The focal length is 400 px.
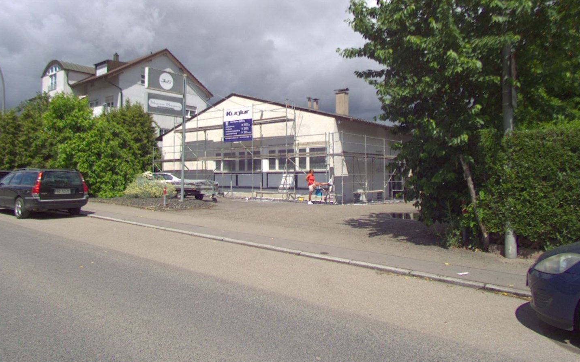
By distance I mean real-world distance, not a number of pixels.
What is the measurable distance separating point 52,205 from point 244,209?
6.83 m

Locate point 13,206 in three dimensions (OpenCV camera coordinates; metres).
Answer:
(-8.40, 0.77, 11.82)

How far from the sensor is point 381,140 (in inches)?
1021

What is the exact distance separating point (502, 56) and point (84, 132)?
1707cm

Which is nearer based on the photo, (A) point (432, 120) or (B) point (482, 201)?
(B) point (482, 201)

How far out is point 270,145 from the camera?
78.8ft

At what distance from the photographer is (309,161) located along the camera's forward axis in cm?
2246

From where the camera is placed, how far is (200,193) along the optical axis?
19233mm

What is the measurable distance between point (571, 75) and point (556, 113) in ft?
2.17

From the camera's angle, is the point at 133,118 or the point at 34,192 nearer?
the point at 34,192

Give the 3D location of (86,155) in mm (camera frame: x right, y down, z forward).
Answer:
(-9068, -1106, 17379)

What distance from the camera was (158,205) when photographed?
14423 mm

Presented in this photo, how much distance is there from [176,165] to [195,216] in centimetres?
1748

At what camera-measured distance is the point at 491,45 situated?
6.54m

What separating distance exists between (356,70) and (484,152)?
2.99m

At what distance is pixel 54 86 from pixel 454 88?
140ft

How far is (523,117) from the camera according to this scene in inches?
341

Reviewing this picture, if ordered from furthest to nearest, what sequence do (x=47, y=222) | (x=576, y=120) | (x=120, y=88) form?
(x=120, y=88) > (x=47, y=222) > (x=576, y=120)

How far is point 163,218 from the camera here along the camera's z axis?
12079mm

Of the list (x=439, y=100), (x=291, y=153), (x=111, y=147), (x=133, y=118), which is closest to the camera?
(x=439, y=100)

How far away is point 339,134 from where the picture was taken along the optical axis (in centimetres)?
2172

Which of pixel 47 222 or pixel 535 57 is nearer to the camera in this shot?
pixel 535 57

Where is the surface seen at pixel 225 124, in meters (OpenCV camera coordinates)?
(-3.99, -3.40, 24.70)
